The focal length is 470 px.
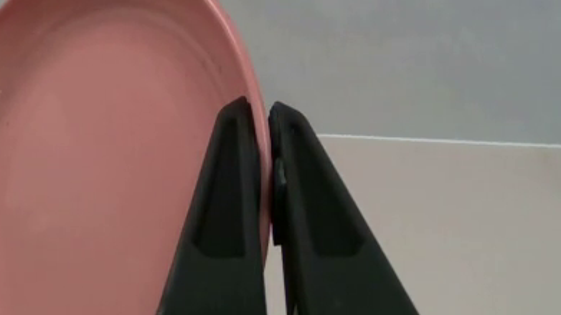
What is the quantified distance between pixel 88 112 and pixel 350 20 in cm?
60.5

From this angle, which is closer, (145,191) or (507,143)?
(145,191)

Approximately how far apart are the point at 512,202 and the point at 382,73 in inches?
10.22

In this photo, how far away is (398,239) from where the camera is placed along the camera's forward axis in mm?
579

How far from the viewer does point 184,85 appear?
0.464ft

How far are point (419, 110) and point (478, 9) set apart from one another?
0.578ft

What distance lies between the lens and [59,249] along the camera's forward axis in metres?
0.161

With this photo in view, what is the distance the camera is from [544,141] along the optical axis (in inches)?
27.80

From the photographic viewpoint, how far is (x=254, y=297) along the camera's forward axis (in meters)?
0.072

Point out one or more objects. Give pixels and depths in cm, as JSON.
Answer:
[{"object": "pink plate", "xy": [82, 158], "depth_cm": 16.0}]

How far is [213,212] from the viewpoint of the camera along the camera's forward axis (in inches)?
3.41

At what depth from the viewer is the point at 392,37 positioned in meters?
0.701

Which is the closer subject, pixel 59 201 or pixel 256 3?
pixel 59 201

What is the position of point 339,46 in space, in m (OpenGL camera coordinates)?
(0.089, 0.174, -0.739)

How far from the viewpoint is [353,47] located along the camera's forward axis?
2.402 feet

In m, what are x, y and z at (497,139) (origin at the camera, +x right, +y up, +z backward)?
(0.316, 0.028, -0.731)

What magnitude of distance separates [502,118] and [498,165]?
7.9cm

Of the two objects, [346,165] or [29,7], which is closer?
[29,7]
